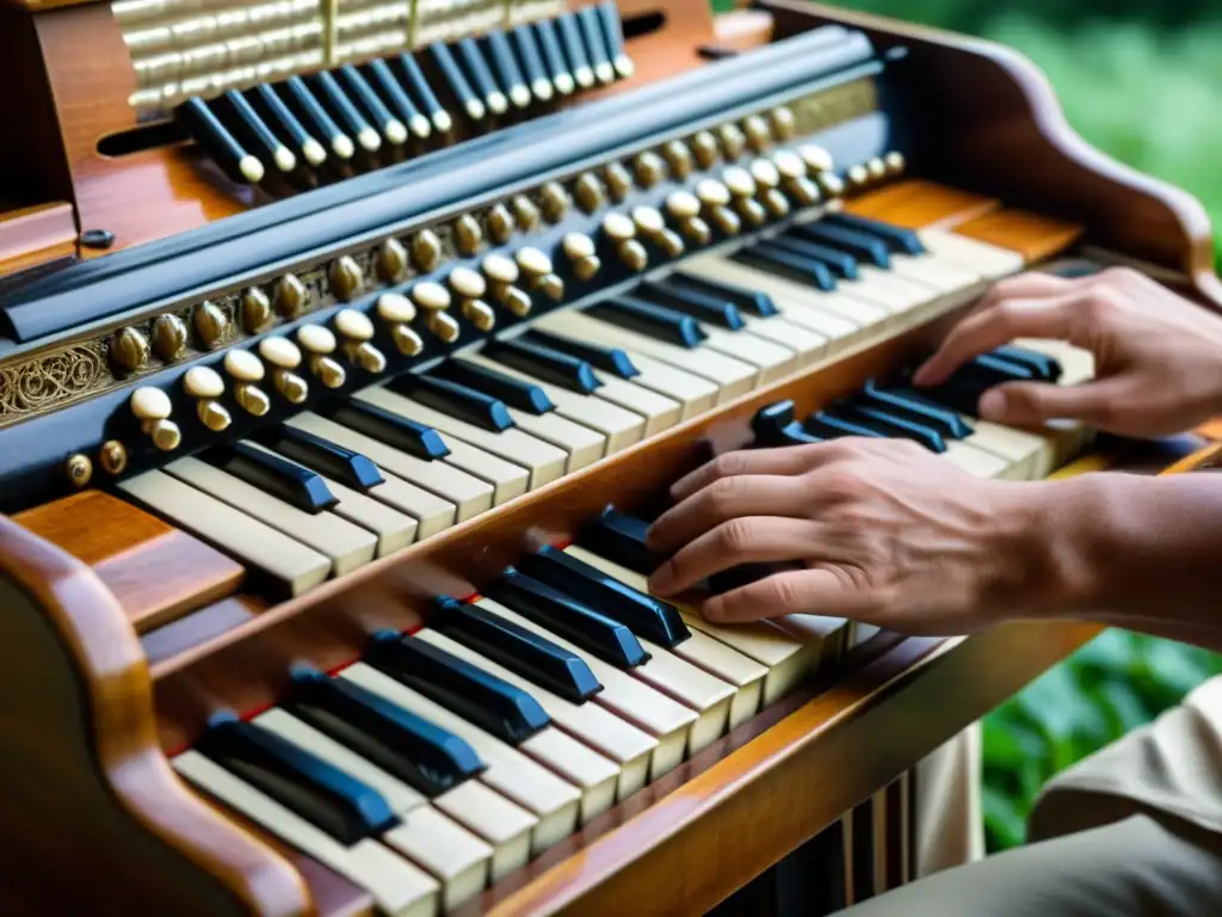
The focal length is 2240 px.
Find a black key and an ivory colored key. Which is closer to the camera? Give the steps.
Black key: pixel (297, 779), depth ≈ 82.3 cm
Ivory colored key: pixel (735, 635), depth ≈ 93.2 cm
Depths: 82.3 < 93.2
Closer: black key
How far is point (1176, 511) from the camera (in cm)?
94.1
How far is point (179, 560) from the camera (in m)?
0.873
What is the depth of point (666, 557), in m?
0.973
